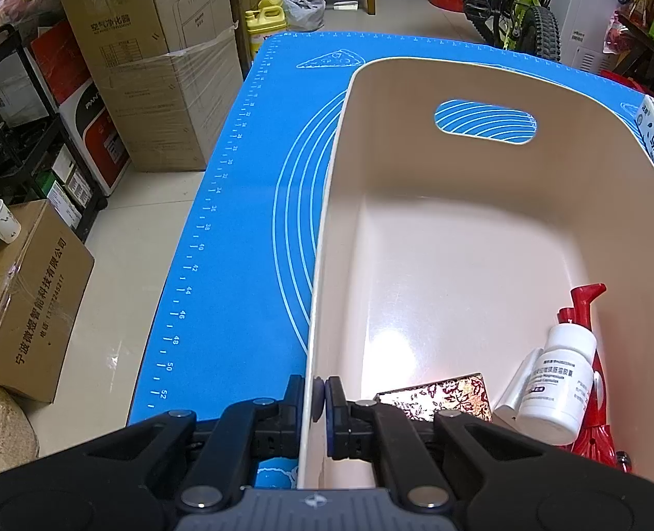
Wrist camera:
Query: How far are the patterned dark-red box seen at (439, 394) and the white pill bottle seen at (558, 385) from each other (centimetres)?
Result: 6.5 centimetres
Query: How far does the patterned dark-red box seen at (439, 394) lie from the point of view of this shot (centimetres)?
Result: 18.2 centimetres
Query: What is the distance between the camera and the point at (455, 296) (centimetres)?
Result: 25.9 centimetres
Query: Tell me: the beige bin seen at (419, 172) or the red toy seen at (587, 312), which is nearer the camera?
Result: the red toy
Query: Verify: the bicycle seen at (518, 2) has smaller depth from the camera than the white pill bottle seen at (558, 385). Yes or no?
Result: no
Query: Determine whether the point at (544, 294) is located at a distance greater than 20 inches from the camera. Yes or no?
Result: no
